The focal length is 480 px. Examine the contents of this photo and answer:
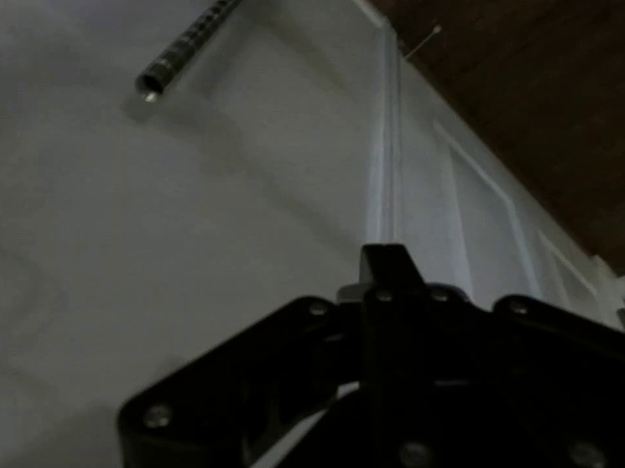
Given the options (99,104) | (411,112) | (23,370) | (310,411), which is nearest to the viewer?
(310,411)

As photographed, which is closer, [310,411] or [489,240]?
[310,411]

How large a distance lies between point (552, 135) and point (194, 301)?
112.0 centimetres

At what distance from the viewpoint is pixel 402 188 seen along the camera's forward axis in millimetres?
640

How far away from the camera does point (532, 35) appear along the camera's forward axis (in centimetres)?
105.2

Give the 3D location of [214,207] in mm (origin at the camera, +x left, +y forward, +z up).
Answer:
(83, 402, 23)

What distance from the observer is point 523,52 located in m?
1.08

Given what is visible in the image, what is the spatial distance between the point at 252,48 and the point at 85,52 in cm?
26.0

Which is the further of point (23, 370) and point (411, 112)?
point (411, 112)

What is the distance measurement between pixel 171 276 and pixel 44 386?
0.11 metres

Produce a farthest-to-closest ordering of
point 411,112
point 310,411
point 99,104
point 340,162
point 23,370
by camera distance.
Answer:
point 411,112
point 340,162
point 99,104
point 23,370
point 310,411

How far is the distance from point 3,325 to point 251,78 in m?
0.40

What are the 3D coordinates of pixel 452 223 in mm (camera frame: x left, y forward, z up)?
(-204, 702, 15)

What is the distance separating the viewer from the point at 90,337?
274 millimetres

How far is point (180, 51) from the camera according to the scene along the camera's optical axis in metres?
0.41

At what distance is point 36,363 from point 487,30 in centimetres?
109.5

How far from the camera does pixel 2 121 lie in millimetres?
303

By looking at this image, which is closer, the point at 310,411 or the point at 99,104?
the point at 310,411

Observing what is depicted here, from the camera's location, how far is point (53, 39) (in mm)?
366

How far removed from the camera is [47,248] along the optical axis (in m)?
0.28

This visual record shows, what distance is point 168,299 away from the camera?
32.3cm

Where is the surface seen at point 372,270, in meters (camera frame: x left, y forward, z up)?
(-0.019, 0.150, -0.012)
